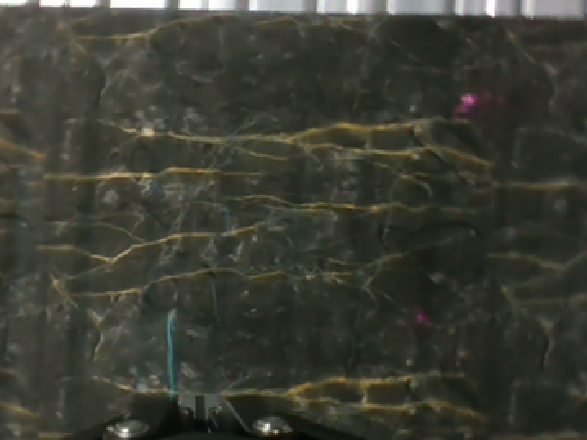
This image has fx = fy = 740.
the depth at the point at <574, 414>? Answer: Around 45.2 cm.
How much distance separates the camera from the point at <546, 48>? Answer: Around 44.8 cm.
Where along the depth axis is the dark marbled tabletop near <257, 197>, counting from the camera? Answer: Around 43.0 cm.
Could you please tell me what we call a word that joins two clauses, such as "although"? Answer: A conjunction
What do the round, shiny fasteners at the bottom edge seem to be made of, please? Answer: Metal
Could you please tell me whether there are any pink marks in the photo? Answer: Yes, there are small bright pink marks on the right side.
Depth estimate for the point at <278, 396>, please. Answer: Around 43.3 cm.
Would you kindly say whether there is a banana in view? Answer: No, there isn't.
